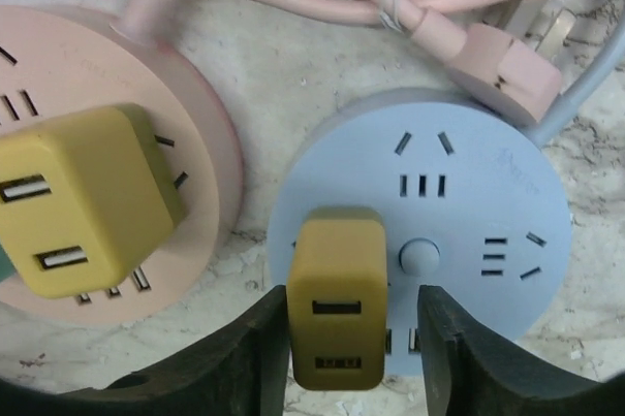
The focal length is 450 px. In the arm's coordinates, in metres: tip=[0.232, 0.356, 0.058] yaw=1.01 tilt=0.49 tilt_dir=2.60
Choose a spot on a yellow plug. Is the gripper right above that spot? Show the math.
Yellow plug: at (69, 184)
Spot straight below the gripper: (357, 294)
Offset right in the picture ≈ -0.062 m
Offset up in the picture ≈ 0.047 m
Picture right, in the arm's axes = (cos(yaw), sin(yaw)) = (cos(1.01), sin(1.01)) = (0.532, 0.847)
Picture up, in the arm's axes = (-sin(yaw), cos(yaw)) = (-0.847, 0.532)
Move = offset right * picture right + offset up * picture up = -0.062 * (0.532, 0.847) + 0.047 * (-0.847, 0.532) = (-0.073, -0.028) m
Goal = tip + move = (0.232, 0.356) + (-0.073, -0.028) = (0.159, 0.328) m
Length of the move = sqrt((-0.073)^2 + (-0.028)^2) = 0.078 m
Lined up (within 0.02 m)? 0.078 >= 0.02, so no
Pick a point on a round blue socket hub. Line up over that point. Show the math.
Round blue socket hub: at (415, 156)
Spot straight below the gripper: (357, 294)
Offset right in the picture ≈ 0.019 m
Offset up in the picture ≈ 0.044 m
Picture right, in the arm's axes = (cos(yaw), sin(yaw)) = (cos(1.01), sin(1.01)) = (0.532, 0.847)
Picture up, in the arm's axes = (-sin(yaw), cos(yaw)) = (-0.847, 0.532)
Move = offset right * picture right + offset up * picture up = 0.019 * (0.532, 0.847) + 0.044 * (-0.847, 0.532) = (-0.027, 0.040) m
Goal = tip + move = (0.232, 0.356) + (-0.027, 0.040) = (0.205, 0.396) m
Length of the move = sqrt((-0.027)^2 + 0.040^2) = 0.048 m
Already lined up (within 0.02 m)? 0.048 >= 0.02, so no
